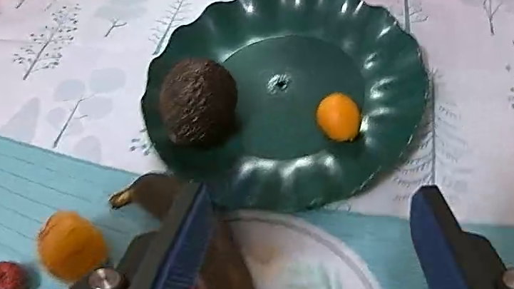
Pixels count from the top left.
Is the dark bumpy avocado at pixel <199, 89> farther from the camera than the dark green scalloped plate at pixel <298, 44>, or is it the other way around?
the dark green scalloped plate
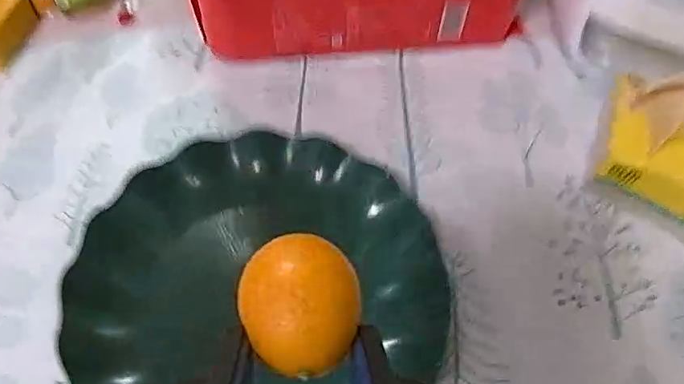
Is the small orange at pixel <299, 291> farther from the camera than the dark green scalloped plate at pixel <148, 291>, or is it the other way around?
the dark green scalloped plate
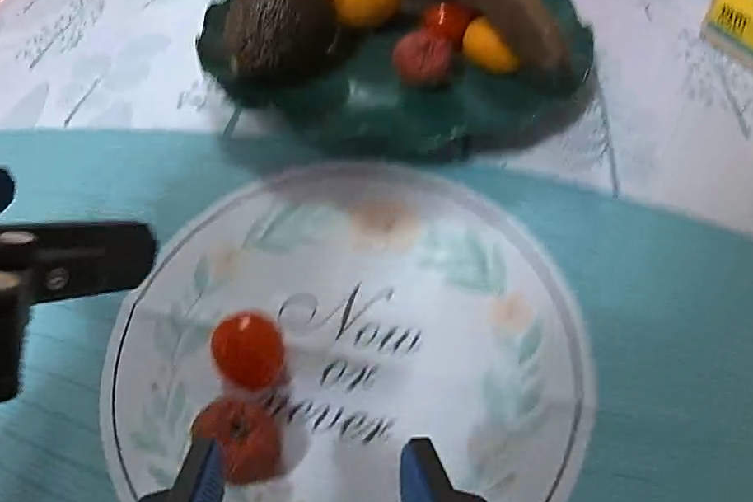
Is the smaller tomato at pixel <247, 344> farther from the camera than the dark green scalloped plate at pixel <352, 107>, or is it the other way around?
the dark green scalloped plate
